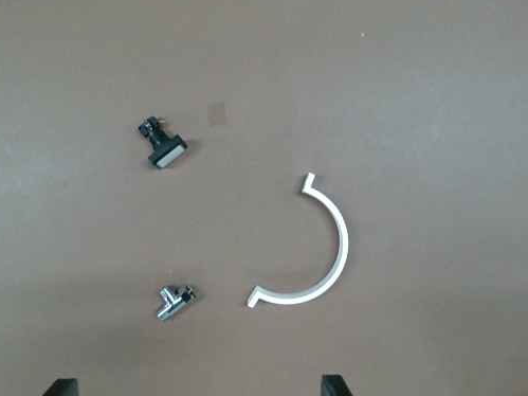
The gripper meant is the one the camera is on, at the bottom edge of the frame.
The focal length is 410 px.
Can you confirm the white curved clip at 260,294 lies to the right of the end effector? Answer: yes
How far forward along the gripper's pointing direction does the white curved clip at 260,294 sit relative to the gripper's fingertips? [centimetres] Answer: 37.4
